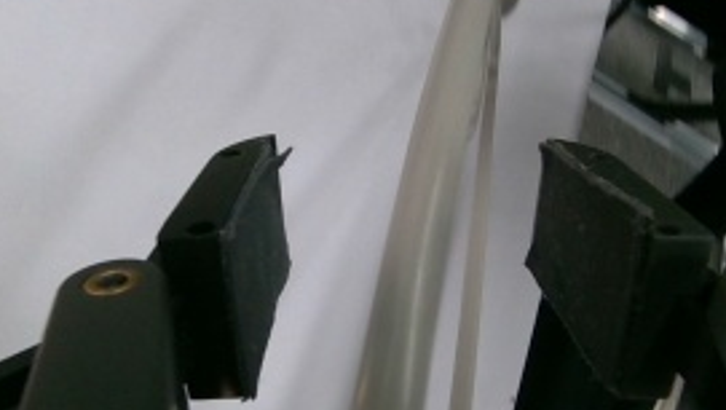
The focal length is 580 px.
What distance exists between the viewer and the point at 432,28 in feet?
1.343

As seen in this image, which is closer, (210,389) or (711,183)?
(210,389)

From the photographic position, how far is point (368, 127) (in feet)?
1.156

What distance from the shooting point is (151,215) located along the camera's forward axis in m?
0.283

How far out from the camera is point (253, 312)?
9.3 cm

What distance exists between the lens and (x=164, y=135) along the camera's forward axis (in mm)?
304

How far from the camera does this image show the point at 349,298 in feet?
0.988

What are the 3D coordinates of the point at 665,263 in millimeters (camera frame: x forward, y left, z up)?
(78, -42, -8)

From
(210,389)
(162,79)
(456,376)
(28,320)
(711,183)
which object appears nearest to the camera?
(210,389)

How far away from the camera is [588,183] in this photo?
95 mm

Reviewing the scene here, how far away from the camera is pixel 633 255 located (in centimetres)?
8.1

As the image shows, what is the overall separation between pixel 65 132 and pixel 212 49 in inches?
3.72

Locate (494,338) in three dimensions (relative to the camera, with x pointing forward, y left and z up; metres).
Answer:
(0.324, -0.075, -0.076)

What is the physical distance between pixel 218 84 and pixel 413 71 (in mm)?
129

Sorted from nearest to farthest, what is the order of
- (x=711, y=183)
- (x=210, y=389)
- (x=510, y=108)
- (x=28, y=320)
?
(x=210, y=389), (x=28, y=320), (x=510, y=108), (x=711, y=183)

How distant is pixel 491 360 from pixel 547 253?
0.732 feet

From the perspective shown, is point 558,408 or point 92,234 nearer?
point 92,234

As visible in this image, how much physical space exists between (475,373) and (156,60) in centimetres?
24.3

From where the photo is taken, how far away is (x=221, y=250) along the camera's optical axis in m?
0.082

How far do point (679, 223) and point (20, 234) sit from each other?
0.872ft

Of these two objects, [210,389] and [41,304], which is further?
[41,304]

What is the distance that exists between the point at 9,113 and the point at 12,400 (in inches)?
9.69

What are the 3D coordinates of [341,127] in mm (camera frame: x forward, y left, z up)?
(345, 12, 45)
